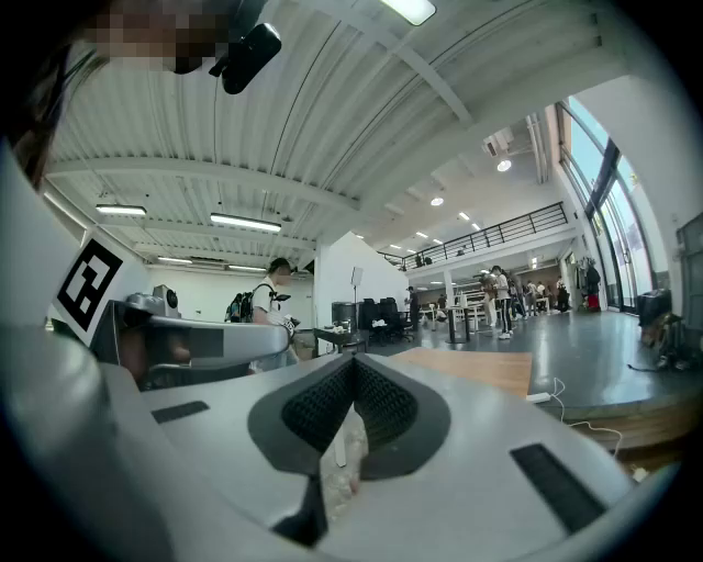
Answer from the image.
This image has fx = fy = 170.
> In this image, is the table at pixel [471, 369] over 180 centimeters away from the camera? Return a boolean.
False
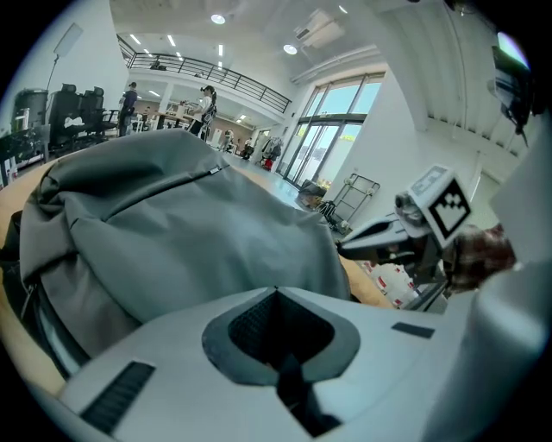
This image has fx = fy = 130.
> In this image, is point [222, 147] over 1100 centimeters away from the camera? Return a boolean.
False
